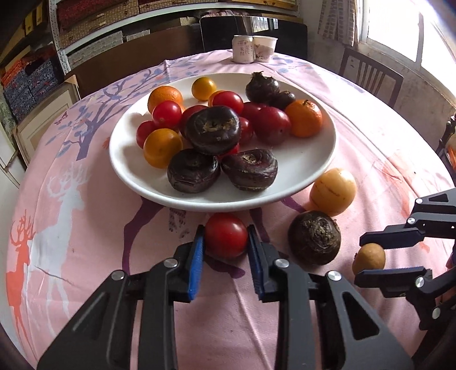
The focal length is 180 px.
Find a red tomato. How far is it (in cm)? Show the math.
Pixel: (225, 233)
Endpoints: (204, 235), (247, 235)
Size in pixels = 247 - 204 = 43 px
Real size ≈ 2.7 cm
Depth = focal length · real size / size in pixels = 180 · 2.7 / 43 = 11.3 cm
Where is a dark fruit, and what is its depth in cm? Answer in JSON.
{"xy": [250, 170], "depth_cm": 12.5}
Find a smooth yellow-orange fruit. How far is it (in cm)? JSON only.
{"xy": [333, 191], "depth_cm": 10.9}
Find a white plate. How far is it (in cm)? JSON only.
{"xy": [303, 159], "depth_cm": 16.0}
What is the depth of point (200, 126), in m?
0.126
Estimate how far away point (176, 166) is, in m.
0.133
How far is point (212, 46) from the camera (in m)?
0.870
